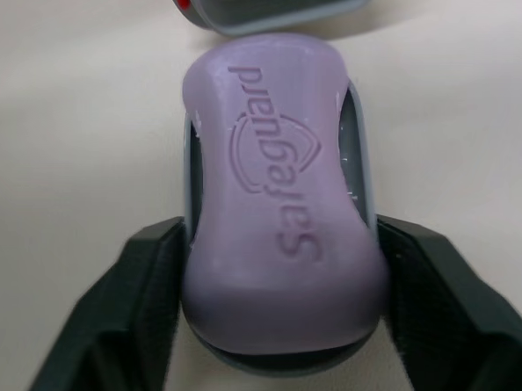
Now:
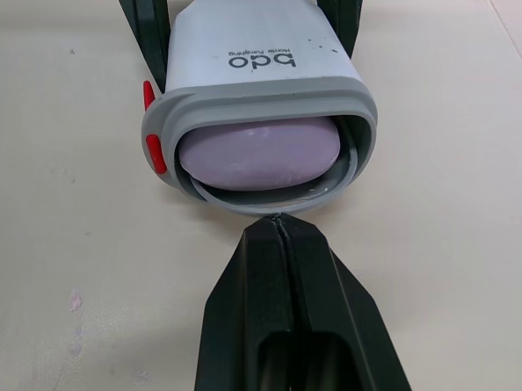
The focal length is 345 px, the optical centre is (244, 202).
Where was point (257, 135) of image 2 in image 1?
out of view
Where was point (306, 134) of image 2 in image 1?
out of view
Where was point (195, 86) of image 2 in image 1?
out of view
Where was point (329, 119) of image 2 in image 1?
moved
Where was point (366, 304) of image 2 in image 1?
on the gripper
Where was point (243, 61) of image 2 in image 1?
out of view
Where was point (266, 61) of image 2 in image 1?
out of view
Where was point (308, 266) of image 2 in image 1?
on the gripper
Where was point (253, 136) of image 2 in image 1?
out of view
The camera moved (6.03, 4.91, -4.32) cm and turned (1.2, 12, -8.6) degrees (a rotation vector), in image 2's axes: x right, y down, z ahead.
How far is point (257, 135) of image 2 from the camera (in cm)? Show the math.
Same point in image 1: out of view, so can't triangulate
Depth: about 10.0 cm
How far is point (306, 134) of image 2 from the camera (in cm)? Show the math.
Same point in image 1: out of view, so can't triangulate
Depth: about 10.3 cm
